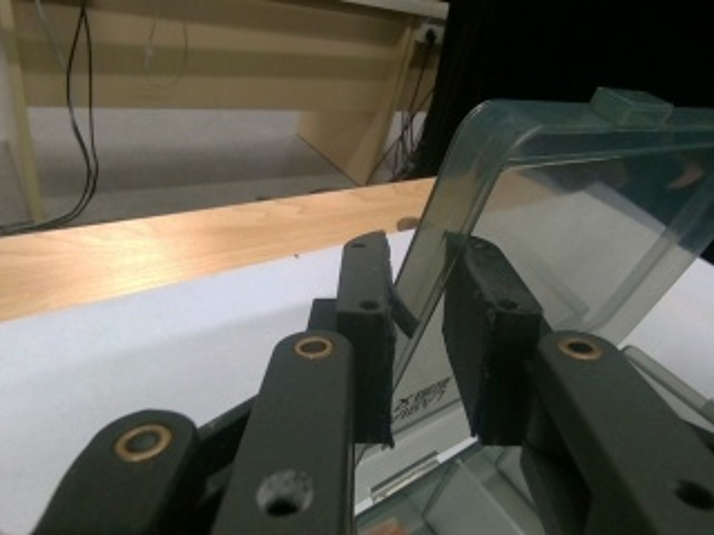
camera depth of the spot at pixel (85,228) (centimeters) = 33.3
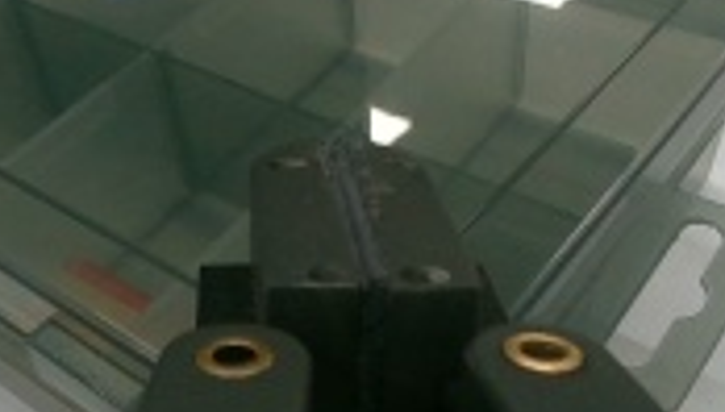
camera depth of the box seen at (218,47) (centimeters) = 18.2
